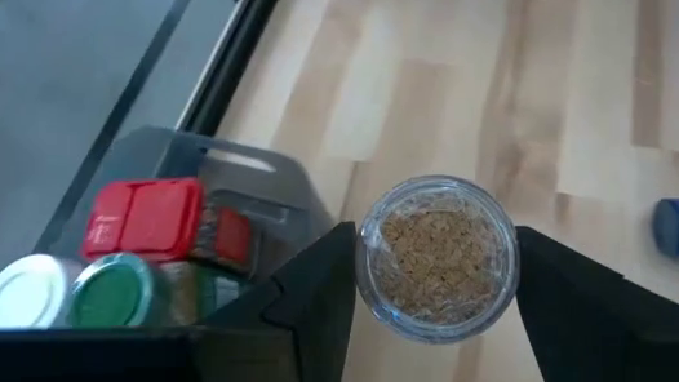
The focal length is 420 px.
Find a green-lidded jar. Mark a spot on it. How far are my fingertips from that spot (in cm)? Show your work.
Where the fingertips would meet: pixel (434, 242), depth ≈ 11.0 cm
Green-lidded jar: pixel (121, 289), depth ≈ 18.5 cm
Forward = object depth − fingertip depth = 18.5 − 11.0 = 7.5 cm
Right of the fingertips ≈ -13.2 cm
Down from the fingertips ≈ 3.5 cm
Straight-line distance = √(forward² + right² + down²) = √(7.5² + (-13.2)² + 3.5²) = 15.6 cm
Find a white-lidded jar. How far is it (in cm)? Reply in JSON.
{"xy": [26, 296], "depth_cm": 18.9}
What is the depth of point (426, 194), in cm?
9.5
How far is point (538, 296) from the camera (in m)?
0.088
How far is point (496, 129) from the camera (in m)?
0.309
